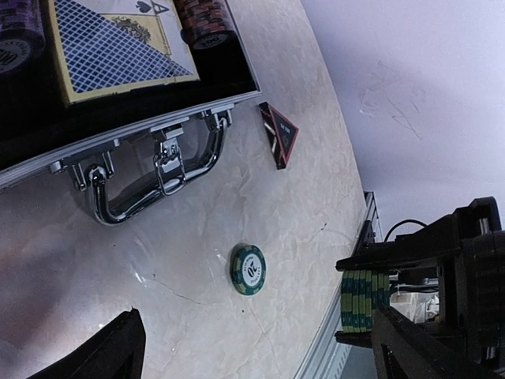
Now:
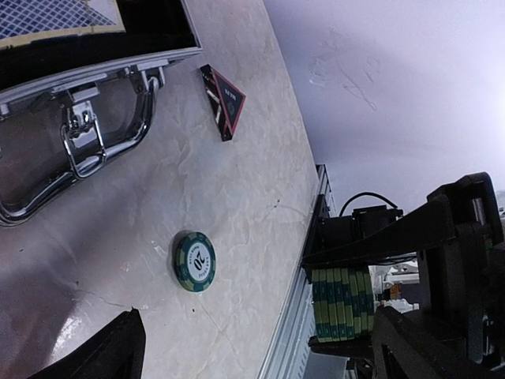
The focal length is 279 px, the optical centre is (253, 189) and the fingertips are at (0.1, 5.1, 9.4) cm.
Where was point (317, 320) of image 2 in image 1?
[342, 309]
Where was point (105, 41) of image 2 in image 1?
[186, 91]
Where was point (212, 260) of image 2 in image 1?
[263, 270]
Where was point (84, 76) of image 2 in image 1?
[172, 119]
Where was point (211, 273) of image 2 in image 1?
[261, 281]
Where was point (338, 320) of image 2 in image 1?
[359, 311]
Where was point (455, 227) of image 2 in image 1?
[461, 240]
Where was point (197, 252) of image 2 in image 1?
[251, 261]
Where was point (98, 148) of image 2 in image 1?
[179, 172]
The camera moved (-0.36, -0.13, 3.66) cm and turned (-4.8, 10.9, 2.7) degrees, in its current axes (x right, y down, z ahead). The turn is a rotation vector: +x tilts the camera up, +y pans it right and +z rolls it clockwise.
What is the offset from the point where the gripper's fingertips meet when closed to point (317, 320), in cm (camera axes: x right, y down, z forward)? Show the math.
In image 1: (342, 309)
Lens distortion: too large to triangulate
Estimated depth: about 11.5 cm
Right of the camera: about 2.9 cm
Down from the camera: about 5.9 cm
Offset = (right, down, depth) - fingertips = (2.9, 5.9, 11.5) - (0.1, 5.1, 9.4) = (2.8, 0.8, 2.1) cm
Is that point where the fingertips would close? maybe
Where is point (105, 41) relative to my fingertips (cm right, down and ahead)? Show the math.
In image 1: (186, 91)
Lens distortion: too large to triangulate
Estimated depth: about 10.2 cm
Right of the camera: about -6.7 cm
Down from the camera: about -6.7 cm
Offset = (right, down, depth) - fingertips = (-6.7, -6.7, 10.2) - (0.1, 5.1, 9.4) = (-6.8, -11.8, 0.8) cm
Is that point where the fingertips would close? no
